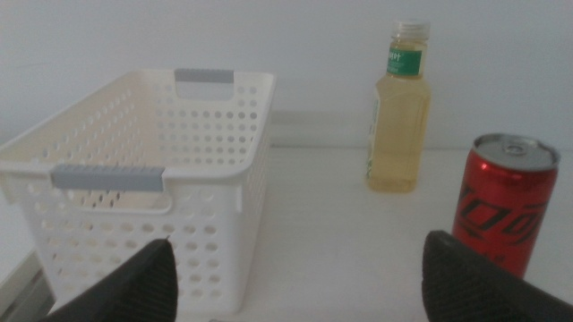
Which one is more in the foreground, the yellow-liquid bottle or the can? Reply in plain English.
The can is the nearer one.

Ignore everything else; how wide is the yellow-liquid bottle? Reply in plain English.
About 5.7 cm, judging by the image.

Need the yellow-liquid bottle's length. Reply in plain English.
20.7 cm.

